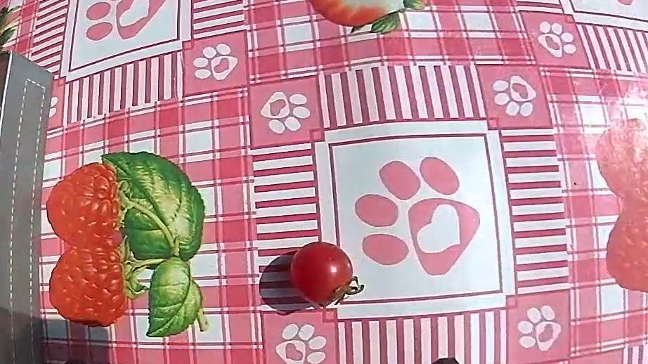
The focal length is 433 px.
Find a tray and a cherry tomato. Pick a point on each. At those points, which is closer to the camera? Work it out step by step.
Tray: at (18, 160), depth ≈ 18.0 cm
Cherry tomato: at (322, 274), depth ≈ 15.0 cm
Comparison: 15.0 < 18.0
Closer: cherry tomato
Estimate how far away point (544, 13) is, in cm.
14.6
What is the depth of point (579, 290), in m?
0.141
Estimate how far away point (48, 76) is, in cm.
19.7
